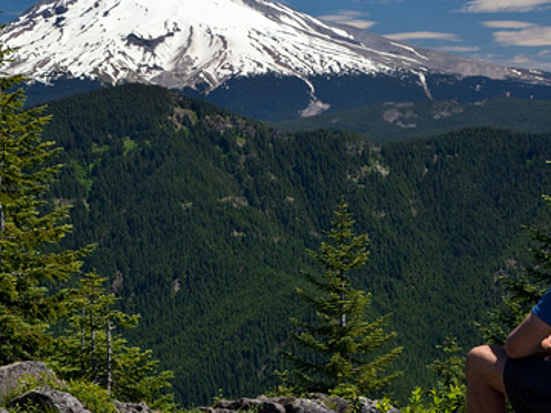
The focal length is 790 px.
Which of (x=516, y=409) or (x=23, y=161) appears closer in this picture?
(x=516, y=409)

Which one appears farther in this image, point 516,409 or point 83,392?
point 83,392

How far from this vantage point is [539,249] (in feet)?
64.4

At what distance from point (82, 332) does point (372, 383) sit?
10.4 metres

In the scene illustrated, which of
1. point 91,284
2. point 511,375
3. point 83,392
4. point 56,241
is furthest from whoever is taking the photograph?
point 91,284

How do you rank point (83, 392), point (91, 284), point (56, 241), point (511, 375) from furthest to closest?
point (91, 284)
point (56, 241)
point (83, 392)
point (511, 375)

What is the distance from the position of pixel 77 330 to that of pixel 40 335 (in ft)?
34.8

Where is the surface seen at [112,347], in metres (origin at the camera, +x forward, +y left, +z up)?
(28.56, 5.84, -5.09)

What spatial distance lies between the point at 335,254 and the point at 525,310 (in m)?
9.93

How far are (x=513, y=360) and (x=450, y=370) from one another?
99.8ft

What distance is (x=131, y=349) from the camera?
29.5m

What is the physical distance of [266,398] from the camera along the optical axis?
12.8 meters

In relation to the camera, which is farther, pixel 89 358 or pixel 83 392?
pixel 89 358

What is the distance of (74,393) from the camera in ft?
34.3

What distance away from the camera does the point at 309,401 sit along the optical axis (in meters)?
11.8

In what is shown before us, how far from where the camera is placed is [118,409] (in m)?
11.4

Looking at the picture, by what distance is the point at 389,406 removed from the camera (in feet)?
22.2

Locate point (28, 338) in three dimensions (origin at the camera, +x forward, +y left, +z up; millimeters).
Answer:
(17179, 5311, -2850)

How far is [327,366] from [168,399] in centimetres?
655

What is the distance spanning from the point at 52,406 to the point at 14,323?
813cm

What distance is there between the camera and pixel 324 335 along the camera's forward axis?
97.2ft

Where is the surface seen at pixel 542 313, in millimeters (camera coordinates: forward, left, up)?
(4351, -1504, -606)

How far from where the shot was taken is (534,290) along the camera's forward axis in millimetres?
19724
